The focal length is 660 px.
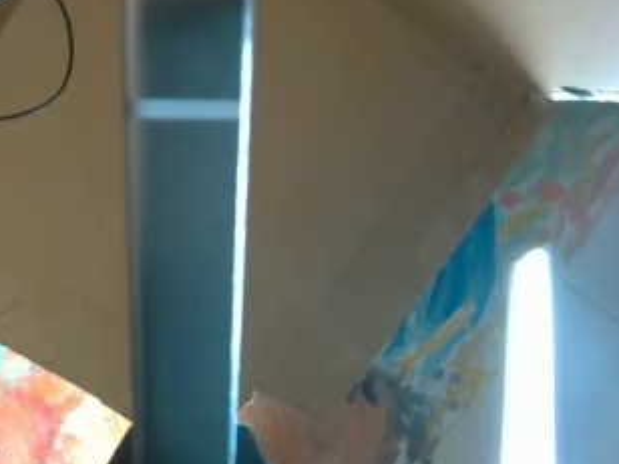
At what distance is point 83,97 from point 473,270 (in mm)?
2351

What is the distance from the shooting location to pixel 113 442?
8.876 feet

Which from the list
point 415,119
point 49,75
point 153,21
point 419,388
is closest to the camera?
point 153,21

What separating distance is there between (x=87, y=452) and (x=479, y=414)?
1.765 metres

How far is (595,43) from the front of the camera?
2.693 feet

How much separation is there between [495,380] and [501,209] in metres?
0.779

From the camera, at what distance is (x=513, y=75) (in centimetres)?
103.0

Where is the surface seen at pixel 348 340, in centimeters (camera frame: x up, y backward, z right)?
(-18.3, -113.5, 6.1)

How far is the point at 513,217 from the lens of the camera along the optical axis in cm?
296.6

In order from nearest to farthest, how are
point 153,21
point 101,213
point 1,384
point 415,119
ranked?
point 153,21 < point 101,213 < point 415,119 < point 1,384

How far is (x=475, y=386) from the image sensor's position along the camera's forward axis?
311.2 centimetres

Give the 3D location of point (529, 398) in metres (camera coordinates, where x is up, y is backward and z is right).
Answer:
(-0.574, -2.414, 0.739)

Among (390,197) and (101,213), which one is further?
(390,197)

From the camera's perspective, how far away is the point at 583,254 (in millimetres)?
2924

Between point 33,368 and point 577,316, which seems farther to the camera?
point 577,316

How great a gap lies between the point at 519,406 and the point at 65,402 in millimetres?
1749

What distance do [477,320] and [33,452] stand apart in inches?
79.61

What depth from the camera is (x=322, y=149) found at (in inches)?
40.71

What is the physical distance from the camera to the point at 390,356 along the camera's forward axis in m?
3.005

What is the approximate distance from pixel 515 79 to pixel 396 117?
0.180 metres

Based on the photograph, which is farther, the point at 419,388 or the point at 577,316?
the point at 419,388

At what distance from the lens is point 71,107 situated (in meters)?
0.924

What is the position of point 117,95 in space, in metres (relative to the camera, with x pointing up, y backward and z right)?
(0.204, -0.935, -0.286)
